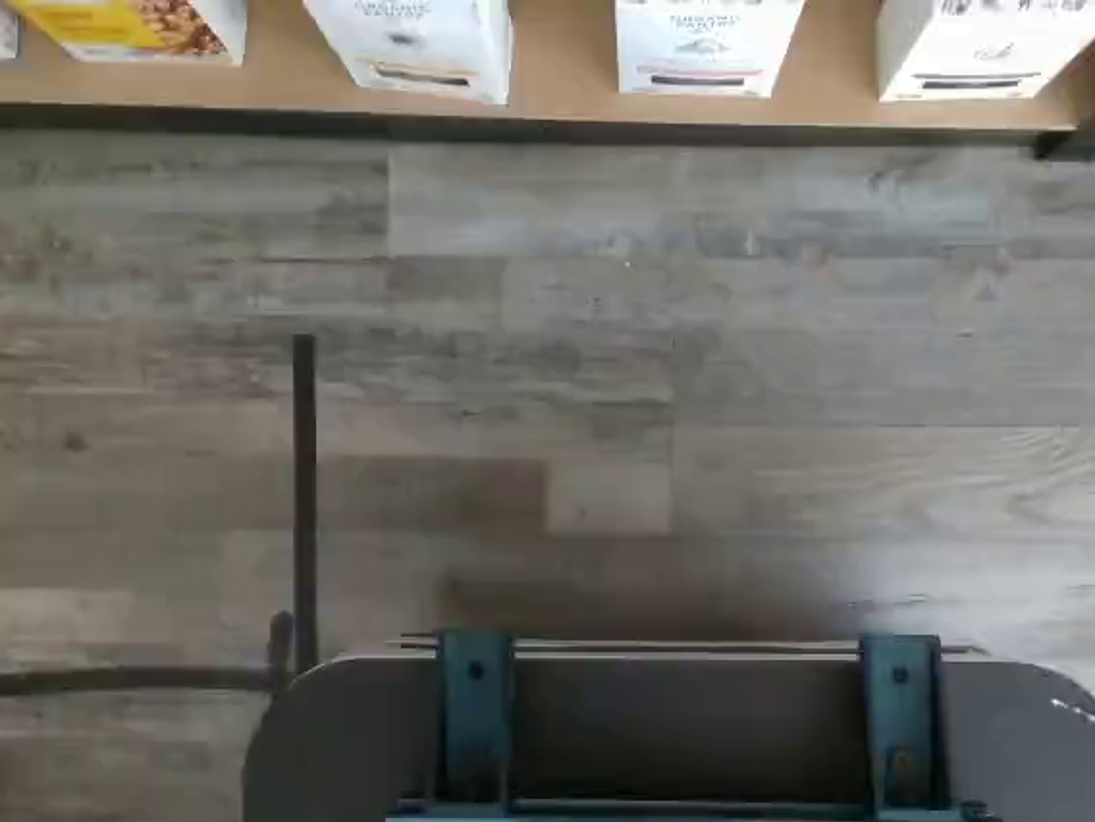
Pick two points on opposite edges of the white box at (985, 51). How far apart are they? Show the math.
Physical size ≈ 14.7 cm
Endpoints: (878, 51), (1080, 51)
Size in the image = 1080 - 878 = 202 px
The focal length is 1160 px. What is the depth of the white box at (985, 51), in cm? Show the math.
Distance = focal length · physical size / size in the image = 1160 · 14.7 / 202 = 84.4 cm
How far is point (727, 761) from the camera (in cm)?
66.8
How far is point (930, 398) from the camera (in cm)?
98.6
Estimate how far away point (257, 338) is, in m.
1.00
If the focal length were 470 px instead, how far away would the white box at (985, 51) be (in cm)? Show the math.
Distance = focal length · physical size / size in the image = 470 · 14.7 / 202 = 34.2 cm
